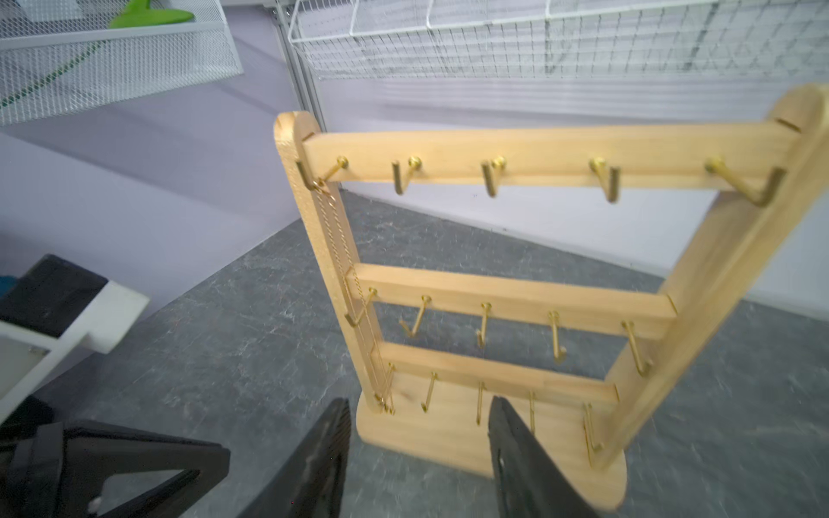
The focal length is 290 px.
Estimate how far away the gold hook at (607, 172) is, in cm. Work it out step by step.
Actual span ≈ 1.6 cm
Edge pixels: (599, 157), (619, 194)
Span in the image = √((619 - 599)² + (194 - 157)²) = 42 px
Distance = focal length × actual span / span in the image = 290 × 1.6 / 42 = 11.0 cm
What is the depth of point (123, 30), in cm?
30.1
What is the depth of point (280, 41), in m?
0.588
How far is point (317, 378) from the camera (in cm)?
35.6
